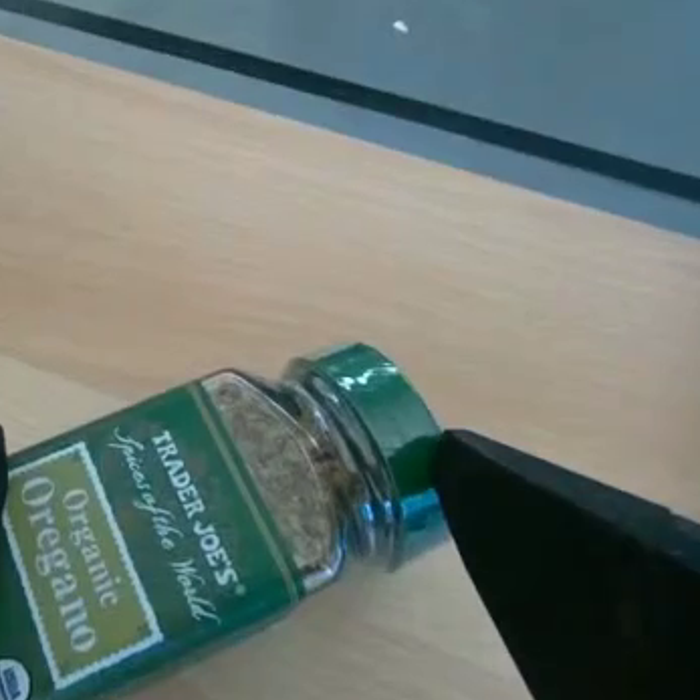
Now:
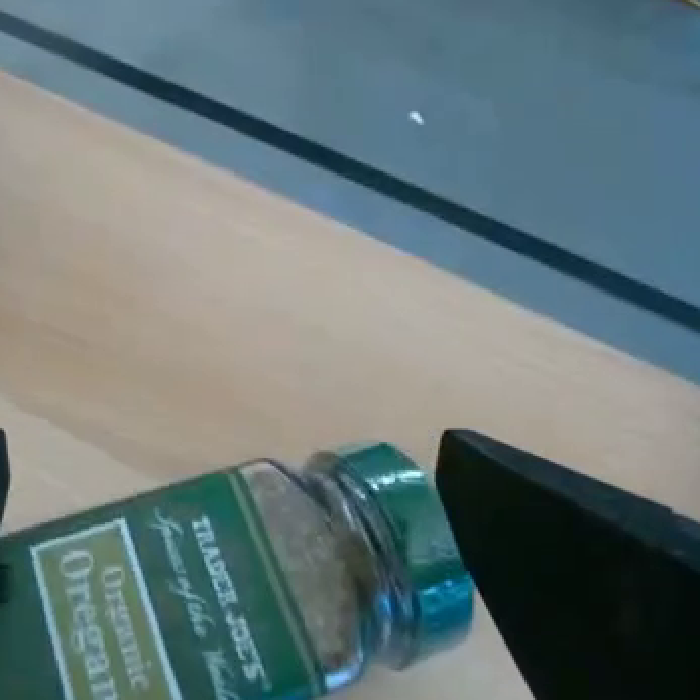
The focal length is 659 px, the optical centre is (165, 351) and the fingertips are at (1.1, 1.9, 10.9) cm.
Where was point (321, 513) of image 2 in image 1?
[291, 418]
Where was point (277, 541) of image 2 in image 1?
[245, 449]
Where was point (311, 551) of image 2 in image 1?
[282, 456]
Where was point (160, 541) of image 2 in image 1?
[121, 460]
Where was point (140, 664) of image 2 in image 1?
[108, 581]
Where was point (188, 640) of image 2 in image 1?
[156, 553]
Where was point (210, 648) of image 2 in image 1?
[180, 559]
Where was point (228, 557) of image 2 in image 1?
[194, 469]
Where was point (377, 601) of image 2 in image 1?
[355, 502]
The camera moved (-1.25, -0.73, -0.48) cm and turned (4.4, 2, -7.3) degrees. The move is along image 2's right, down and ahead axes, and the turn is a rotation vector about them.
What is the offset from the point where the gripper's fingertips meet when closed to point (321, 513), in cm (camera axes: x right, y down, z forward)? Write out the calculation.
In image 1: (291, 418)
Lens distortion: small
Without the rotation = (291, 418) rotated by (-4.4, -2, 7.3) degrees = (256, 483)
Disparity in x = 256 - 321 = -65 px
Pixels from centre = 256 - 165 = 91 px
Depth = (focal length * move right - pixels from centre * move ahead) / disparity = (659 * (-1.25) - 91 * (-0.48)) / (-65) = (-823.75 - (-43.68)) / (-65) = -780.07 / (-65) = 12.0 cm
Right of the camera = (x - centre x) * depth / focal length = (321 - 165) * 12.0 / 659 = 2.8 cm
Down from the camera = (y - centre y) * depth / focal length = (513 - 351) * 12.0 / 659 = 2.9 cm
Offset = (right, down, depth) - fingertips = (2.8, 2.9, 12.0) - (1.1, 1.9, 10.9) = (1.7, 1.0, 1.1) cm
Between the fingers? maybe
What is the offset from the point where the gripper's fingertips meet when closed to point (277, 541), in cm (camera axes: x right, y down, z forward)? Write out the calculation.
In image 1: (245, 449)
Lens distortion: small
Without the rotation = (245, 449) rotated by (-4.4, -2, 7.3) degrees = (206, 509)
Disparity in x = 206 - 277 = -71 px
Pixels from centre = 206 - 165 = 41 px
Depth = (focal length * move right - pixels from centre * move ahead) / disparity = (659 * (-1.25) - 41 * (-0.48)) / (-71) = (-823.75 - (-19.68)) / (-71) = -804.07 / (-71) = 11.3 cm
Right of the camera = (x - centre x) * depth / focal length = (277 - 165) * 11.3 / 659 = 1.9 cm
Down from the camera = (y - centre y) * depth / focal length = (541 - 351) * 11.3 / 659 = 3.3 cm
Offset = (right, down, depth) - fingertips = (1.9, 3.3, 11.3) - (1.1, 1.9, 10.9) = (0.8, 1.4, 0.4) cm
Between the fingers? maybe
